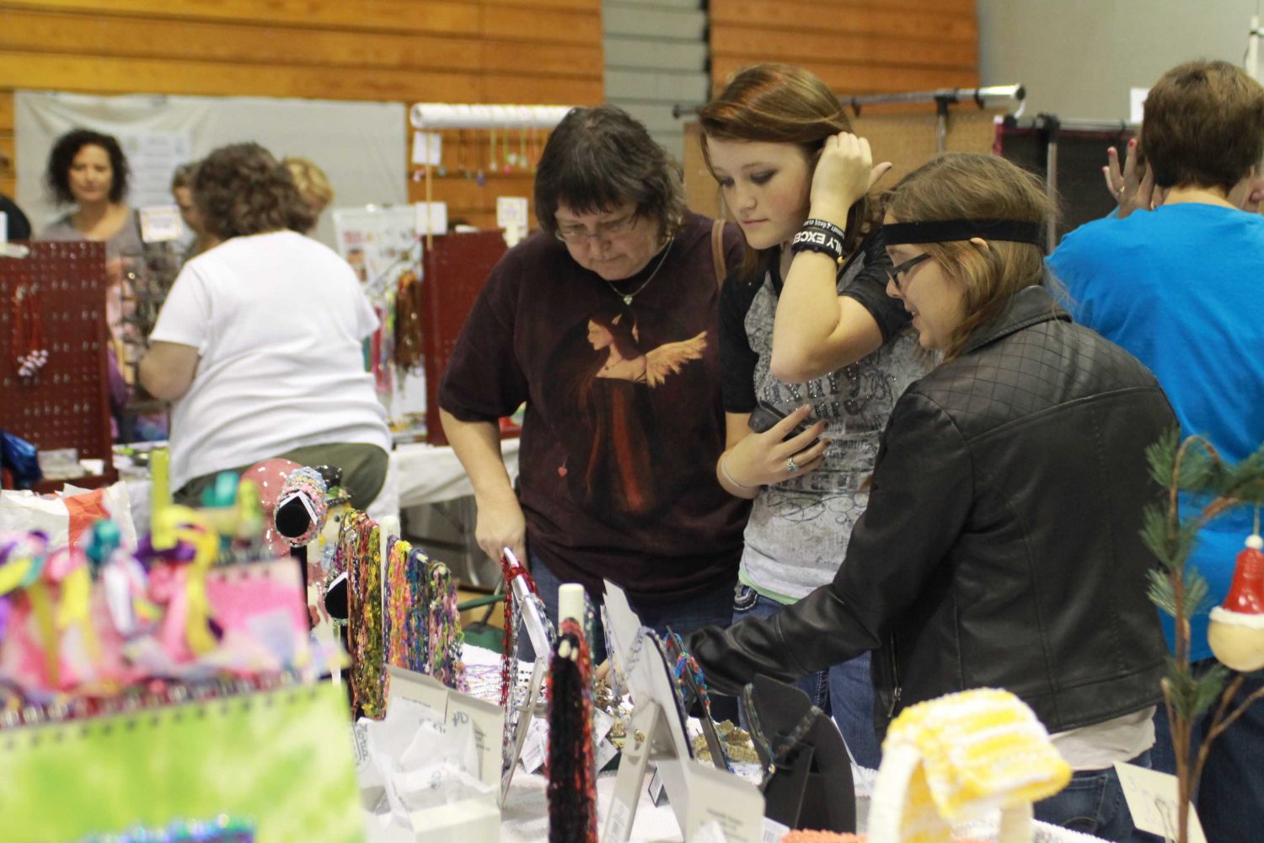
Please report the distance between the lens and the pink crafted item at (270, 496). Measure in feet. 8
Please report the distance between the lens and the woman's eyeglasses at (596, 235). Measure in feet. 9
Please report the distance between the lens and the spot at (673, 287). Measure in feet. 9
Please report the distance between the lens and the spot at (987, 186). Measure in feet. 7
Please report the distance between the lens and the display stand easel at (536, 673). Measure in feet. 7
